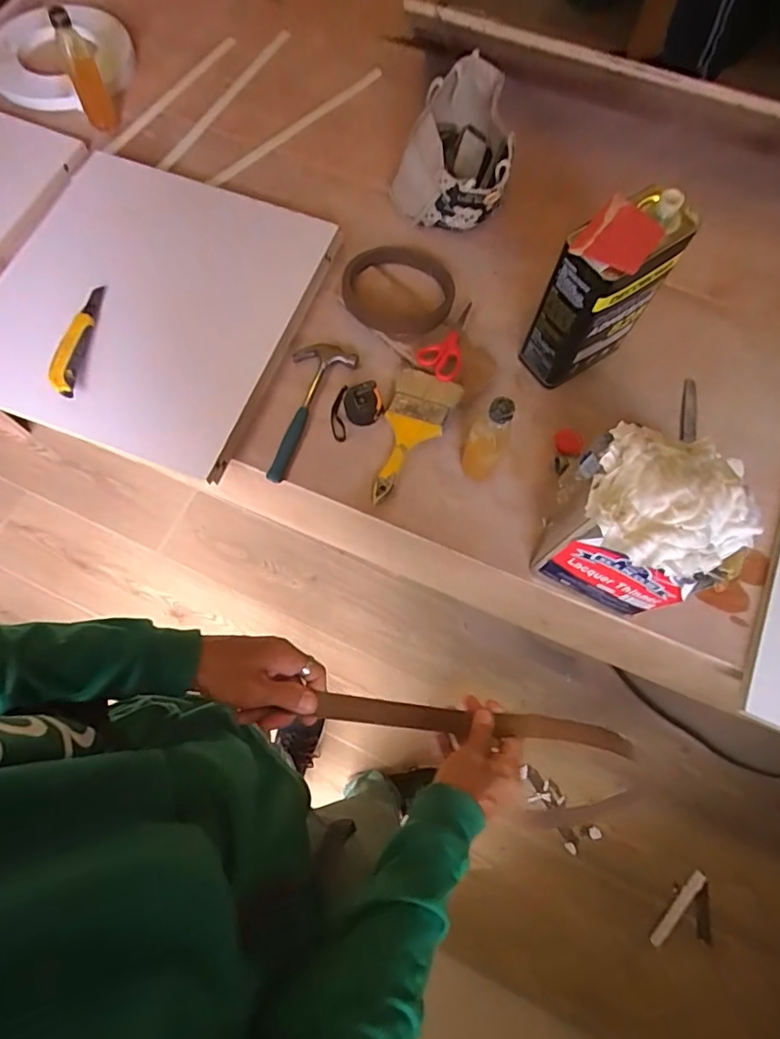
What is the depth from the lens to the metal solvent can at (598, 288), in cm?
78.4
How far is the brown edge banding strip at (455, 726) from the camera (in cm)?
51.5
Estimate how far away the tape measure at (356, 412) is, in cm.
83.1
